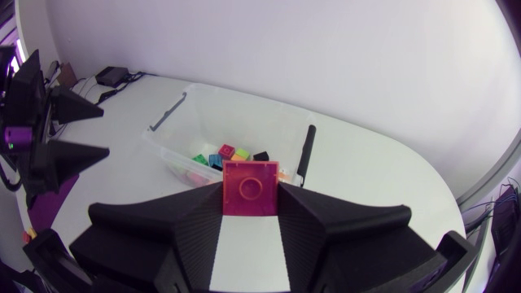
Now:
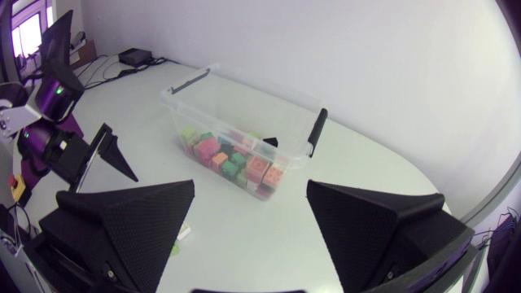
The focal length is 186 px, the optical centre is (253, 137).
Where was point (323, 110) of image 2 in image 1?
[311, 127]
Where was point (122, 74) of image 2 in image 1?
[102, 98]
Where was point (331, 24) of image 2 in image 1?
[310, 16]
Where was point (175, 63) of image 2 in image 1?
[153, 75]
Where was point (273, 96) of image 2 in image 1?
[256, 112]
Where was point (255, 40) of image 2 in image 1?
[230, 42]
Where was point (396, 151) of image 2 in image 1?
[390, 136]
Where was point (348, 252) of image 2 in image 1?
on the gripper
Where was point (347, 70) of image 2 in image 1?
[332, 62]
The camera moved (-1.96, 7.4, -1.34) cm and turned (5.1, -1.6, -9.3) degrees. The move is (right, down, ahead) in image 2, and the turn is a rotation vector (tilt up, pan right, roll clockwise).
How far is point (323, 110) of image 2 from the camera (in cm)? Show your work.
Match in image 1: (311, 127)
Lens distortion: small
With the camera's turn undone = (311, 127) rotated by (-5.1, 1.6, 9.3) degrees = (316, 154)
Disparity in y = 154 - 110 = 44 px
Pixels from centre = 154 - 137 = 17 px
Depth = (focal length * move down - pixels from centre * move ahead) / disparity = (186 * 7.4 - 17 * (-1.34)) / 44 = (1376.4 - (-22.78)) / 44 = 1399.18 / 44 = 31.8 cm
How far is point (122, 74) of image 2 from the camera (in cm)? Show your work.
Match in image 1: (102, 98)
Lens distortion: too large to triangulate
Depth ≈ 71.1 cm
